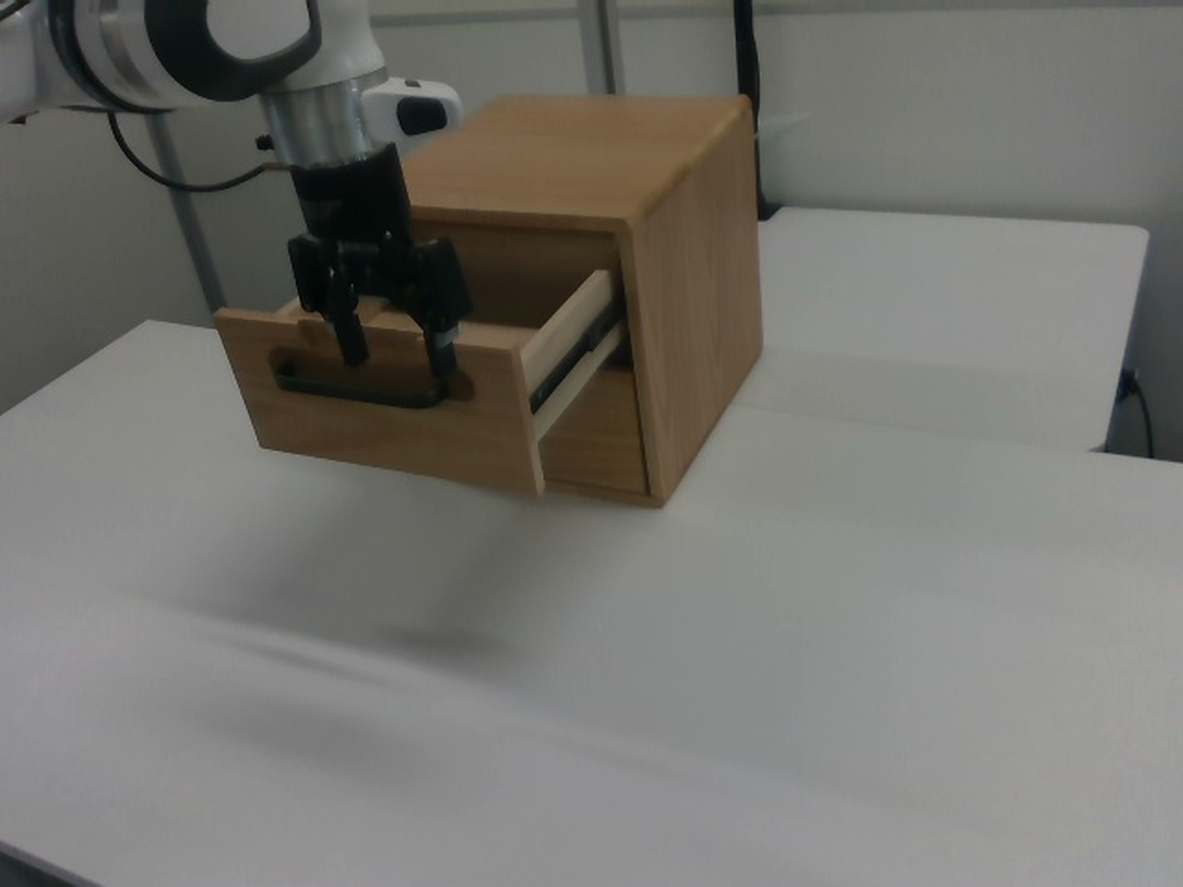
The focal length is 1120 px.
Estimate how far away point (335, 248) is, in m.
0.82
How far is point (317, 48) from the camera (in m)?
0.70
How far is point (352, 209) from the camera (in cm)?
76.3
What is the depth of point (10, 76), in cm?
66.2
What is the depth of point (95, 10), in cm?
64.7
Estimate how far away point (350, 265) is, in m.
0.81
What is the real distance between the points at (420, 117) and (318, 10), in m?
0.09
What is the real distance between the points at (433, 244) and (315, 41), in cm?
15.2
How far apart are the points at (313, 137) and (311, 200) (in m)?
0.05
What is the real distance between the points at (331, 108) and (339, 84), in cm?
1.6
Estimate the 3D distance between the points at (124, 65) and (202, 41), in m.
0.06
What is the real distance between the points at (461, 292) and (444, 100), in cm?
13.1
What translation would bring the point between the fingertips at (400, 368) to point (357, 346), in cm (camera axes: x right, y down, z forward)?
-3.6, -1.9, 1.8
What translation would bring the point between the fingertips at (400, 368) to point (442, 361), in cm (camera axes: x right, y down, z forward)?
3.8, -0.3, -3.9
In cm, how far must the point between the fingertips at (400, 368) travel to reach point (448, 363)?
5.8
